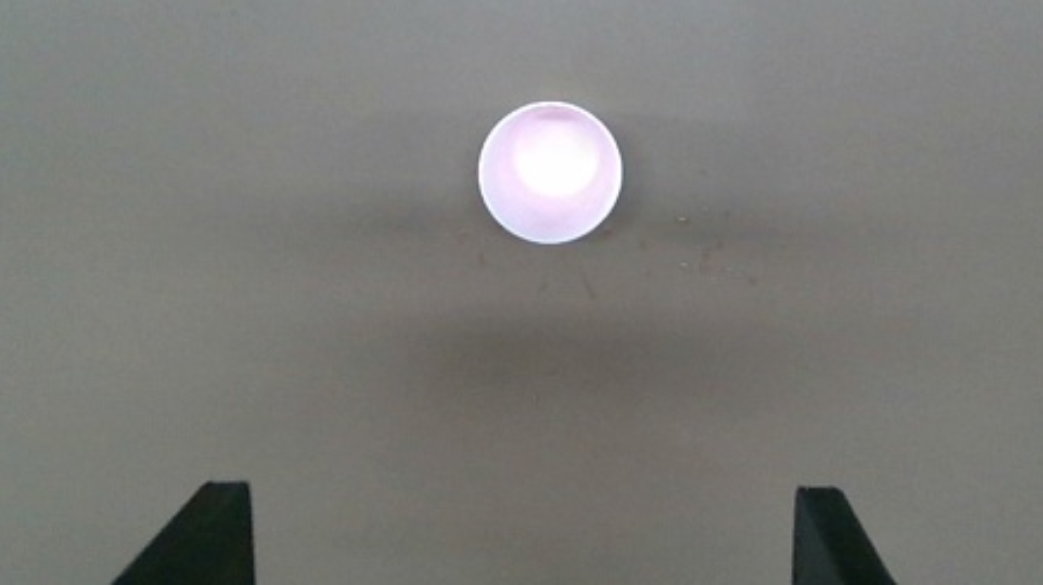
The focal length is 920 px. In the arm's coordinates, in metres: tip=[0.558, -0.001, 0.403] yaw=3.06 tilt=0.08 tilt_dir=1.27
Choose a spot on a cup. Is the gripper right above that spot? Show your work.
Cup: at (551, 171)
Going straight down, the gripper lands at: (580, 154)
Error right in the image ≈ -0.018 m
Error up in the image ≈ -0.011 m
Image right, in the arm's axes = (cos(yaw), sin(yaw)) = (cos(3.06), sin(3.06)) = (-0.997, 0.082)
Image up, in the arm's axes = (-sin(yaw), cos(yaw)) = (-0.082, -0.997)
Move = error right * image right + error up * image up = -0.018 * (-0.997, 0.082) + (-0.011) * (-0.082, -0.997) = (0.019, 0.009) m
Target = tip + move = (0.558, -0.001) + (0.019, 0.009) = (0.577, 0.008) m
Length of the move = sqrt(0.019^2 + 0.009^2) = 0.021 m
Lined up (within 0.02 m)? 0.021 >= 0.02, so no
